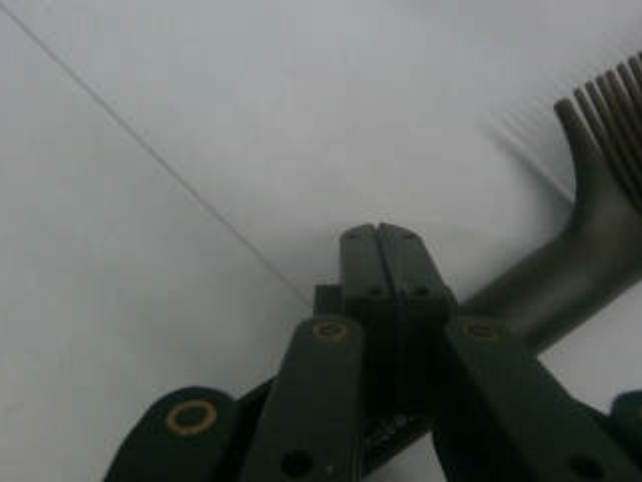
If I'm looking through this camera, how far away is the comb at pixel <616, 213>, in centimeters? 10.0 centimeters
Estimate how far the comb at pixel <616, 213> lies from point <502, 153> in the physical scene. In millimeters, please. 30 millimeters
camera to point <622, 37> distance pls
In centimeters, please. 10.7 centimeters
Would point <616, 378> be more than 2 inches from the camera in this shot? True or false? True
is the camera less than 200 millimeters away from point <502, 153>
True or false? True
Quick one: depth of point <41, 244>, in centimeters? 12.3 centimeters
